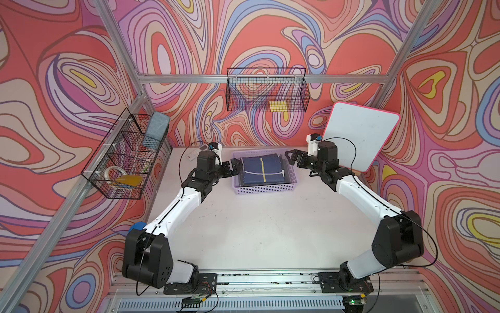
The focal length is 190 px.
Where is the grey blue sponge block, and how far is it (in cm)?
(158, 123), 82.2 cm
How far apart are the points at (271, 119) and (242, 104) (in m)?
0.19
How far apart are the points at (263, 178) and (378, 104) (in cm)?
71.5
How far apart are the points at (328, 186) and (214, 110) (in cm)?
73.5
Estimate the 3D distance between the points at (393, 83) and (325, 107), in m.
0.31
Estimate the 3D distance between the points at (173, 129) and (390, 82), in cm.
117.6
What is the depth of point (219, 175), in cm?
71.8
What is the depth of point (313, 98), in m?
1.02
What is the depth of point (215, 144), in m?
0.74
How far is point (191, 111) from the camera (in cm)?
107.3
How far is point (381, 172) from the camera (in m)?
0.98
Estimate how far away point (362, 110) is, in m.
0.82
